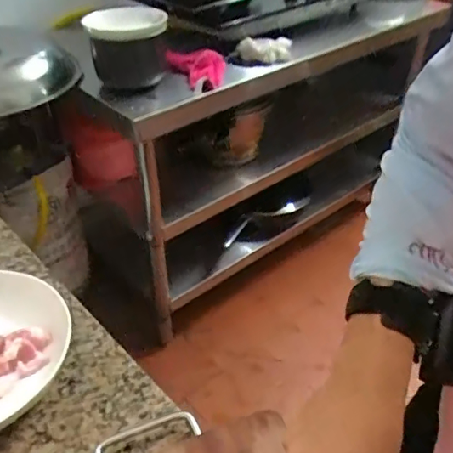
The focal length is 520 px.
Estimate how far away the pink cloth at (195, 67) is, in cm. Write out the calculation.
Edge pixels: (167, 64), (226, 65)
Physical span: about 13.4 cm
Span in pixels = sqrt((226 - 167)^2 + (65 - 64)^2) = 59 px
Distance from the camera = focal length * physical span / span in pixels = 520 * 13.4 / 59 = 118.1 cm
